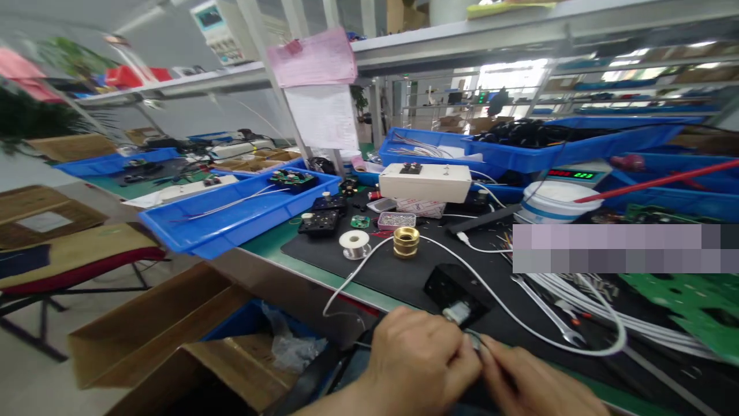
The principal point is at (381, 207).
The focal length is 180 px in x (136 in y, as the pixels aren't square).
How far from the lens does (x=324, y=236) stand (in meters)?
0.451

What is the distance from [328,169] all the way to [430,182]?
1.376 ft

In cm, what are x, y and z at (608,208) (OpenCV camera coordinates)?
(50.0, 0.4, 39.5)

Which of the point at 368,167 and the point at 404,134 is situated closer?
the point at 368,167

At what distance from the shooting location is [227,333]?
690 mm

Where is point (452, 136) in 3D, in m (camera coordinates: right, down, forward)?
(0.318, -0.428, 0.817)

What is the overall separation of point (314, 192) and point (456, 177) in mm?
403

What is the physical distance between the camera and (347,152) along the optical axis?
2.512ft

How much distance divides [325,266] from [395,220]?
215mm

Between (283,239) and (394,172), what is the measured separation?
376 millimetres

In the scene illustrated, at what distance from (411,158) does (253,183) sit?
1.853 ft

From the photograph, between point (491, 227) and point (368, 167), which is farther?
point (368, 167)

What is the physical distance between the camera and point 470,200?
1.716 feet

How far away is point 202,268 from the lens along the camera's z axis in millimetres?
787

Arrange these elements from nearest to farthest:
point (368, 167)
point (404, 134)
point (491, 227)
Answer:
point (491, 227)
point (368, 167)
point (404, 134)

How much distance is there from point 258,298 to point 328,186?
755 millimetres

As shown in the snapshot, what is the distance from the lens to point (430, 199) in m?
0.436

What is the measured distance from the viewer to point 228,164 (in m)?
0.753

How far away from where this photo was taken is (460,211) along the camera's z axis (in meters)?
0.504

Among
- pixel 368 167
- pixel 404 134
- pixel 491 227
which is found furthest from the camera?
pixel 404 134

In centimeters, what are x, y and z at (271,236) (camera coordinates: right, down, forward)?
(-30.3, 10.7, 49.1)

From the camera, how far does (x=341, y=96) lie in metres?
0.439
